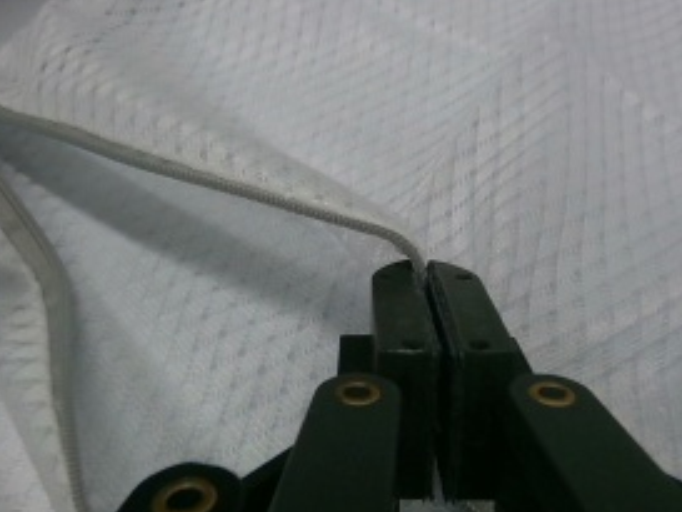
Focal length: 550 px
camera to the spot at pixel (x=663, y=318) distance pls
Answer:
approx. 12.0 centimeters
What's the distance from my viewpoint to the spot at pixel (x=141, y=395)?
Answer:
approx. 9.8 centimeters
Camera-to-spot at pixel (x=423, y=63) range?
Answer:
approx. 17.1 centimeters
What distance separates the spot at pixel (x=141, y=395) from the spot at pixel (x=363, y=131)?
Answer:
approx. 9.4 centimeters
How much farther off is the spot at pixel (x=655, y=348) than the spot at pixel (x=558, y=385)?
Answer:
approx. 4.6 centimeters
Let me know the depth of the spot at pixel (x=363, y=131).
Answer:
approx. 15.7 centimeters
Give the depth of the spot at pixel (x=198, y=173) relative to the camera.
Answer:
approx. 11.3 centimeters
